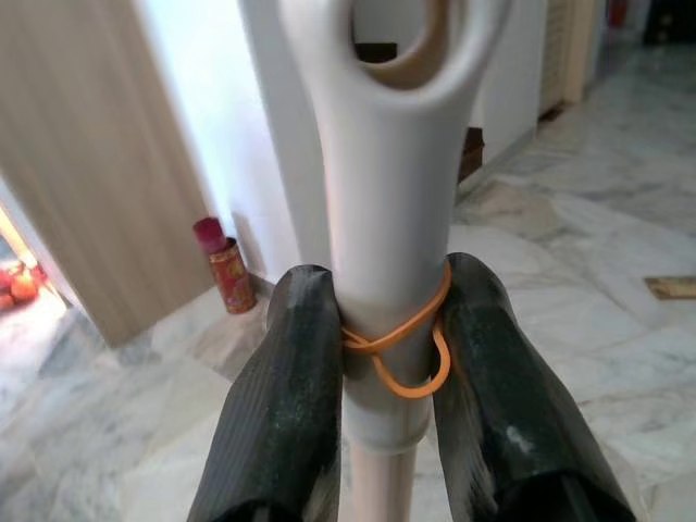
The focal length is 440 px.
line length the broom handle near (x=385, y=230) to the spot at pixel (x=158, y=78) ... 127.6 cm
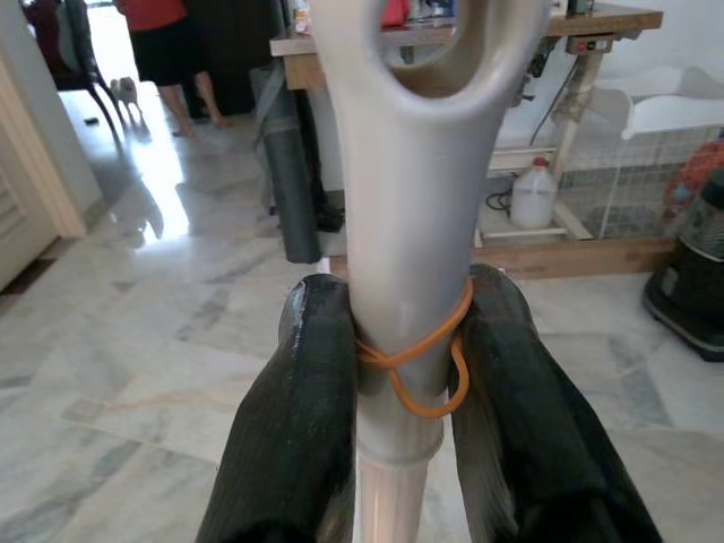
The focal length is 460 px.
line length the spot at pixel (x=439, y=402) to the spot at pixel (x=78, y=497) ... 107.9 cm
